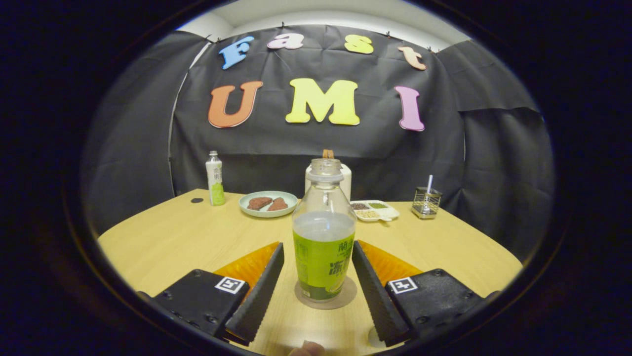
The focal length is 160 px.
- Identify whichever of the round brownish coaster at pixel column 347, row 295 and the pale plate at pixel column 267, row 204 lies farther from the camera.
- Looks like the pale plate.
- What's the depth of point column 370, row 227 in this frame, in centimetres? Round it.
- Roughly 42 centimetres.
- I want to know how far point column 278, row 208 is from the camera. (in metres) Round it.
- 0.50 metres, roughly.
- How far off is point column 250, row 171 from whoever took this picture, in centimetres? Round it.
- Close to 71 centimetres.
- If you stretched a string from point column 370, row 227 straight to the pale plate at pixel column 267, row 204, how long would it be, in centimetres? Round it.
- roughly 36 centimetres
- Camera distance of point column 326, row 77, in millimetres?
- Maybe 648 millimetres.
